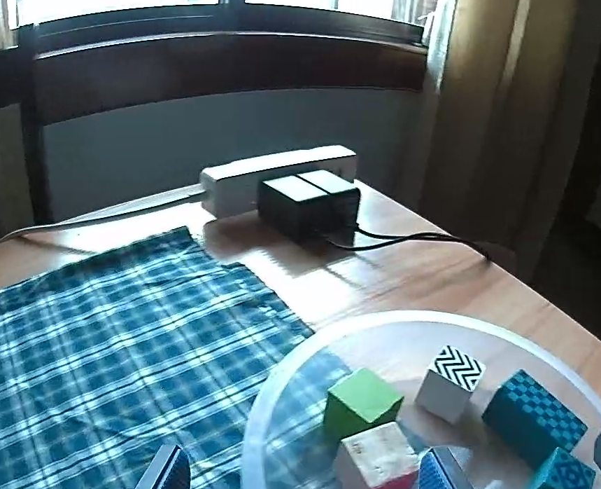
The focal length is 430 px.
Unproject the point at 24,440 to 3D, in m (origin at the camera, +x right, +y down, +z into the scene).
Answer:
(-0.158, 0.101, 0.188)

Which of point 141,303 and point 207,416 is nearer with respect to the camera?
point 207,416

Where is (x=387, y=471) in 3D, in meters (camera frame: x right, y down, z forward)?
(0.039, 0.098, 0.168)

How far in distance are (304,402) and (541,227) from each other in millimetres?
1462

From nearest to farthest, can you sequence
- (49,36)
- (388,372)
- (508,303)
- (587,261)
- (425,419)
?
(425,419), (388,372), (508,303), (49,36), (587,261)

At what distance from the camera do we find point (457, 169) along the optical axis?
0.990 m

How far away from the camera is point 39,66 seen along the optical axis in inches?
20.58

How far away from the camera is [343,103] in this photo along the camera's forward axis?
2.901ft

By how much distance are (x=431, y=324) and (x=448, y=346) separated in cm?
2.2

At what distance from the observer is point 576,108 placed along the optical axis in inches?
46.52

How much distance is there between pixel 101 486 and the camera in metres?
0.174

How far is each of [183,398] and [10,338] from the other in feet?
0.485

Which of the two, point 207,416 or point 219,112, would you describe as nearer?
point 207,416

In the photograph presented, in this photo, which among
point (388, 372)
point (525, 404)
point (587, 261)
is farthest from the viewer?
point (587, 261)

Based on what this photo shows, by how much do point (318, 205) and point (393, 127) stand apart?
2.220 feet

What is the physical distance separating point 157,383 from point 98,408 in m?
0.040

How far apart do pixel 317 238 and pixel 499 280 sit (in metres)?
0.178

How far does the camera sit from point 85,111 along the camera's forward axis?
601mm

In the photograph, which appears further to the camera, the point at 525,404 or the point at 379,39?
the point at 379,39

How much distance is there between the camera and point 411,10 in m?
1.029

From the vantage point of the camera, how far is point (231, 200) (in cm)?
41.2

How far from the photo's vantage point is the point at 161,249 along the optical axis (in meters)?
0.362

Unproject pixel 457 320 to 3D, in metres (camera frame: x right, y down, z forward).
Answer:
(0.103, 0.047, 0.265)
